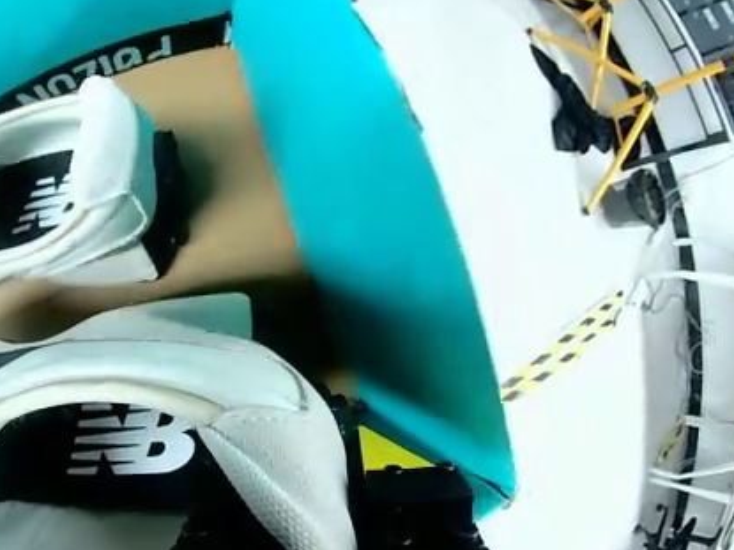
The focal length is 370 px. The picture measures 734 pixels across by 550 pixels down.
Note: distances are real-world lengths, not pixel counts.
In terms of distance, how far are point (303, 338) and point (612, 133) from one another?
2.019 m

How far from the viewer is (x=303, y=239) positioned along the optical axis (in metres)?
0.225

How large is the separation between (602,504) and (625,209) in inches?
62.77

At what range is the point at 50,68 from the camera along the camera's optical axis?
0.468ft

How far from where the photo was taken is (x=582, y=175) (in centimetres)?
151.2

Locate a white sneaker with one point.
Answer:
[103, 384]

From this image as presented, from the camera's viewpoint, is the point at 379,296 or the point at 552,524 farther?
the point at 552,524

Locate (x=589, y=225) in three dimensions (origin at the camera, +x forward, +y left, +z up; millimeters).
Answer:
(1495, -1028, 238)

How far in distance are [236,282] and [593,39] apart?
2637 millimetres

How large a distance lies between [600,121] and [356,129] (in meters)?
1.959

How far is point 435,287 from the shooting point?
115 millimetres

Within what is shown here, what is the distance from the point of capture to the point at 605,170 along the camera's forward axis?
63.03 inches

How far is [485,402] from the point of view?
10.9 centimetres

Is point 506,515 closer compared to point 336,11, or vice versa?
point 336,11

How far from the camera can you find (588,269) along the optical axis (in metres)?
1.468

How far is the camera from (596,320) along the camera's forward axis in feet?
4.838

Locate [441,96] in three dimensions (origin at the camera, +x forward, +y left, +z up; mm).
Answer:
(1237, -279, 649)

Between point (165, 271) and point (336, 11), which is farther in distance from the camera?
point (165, 271)
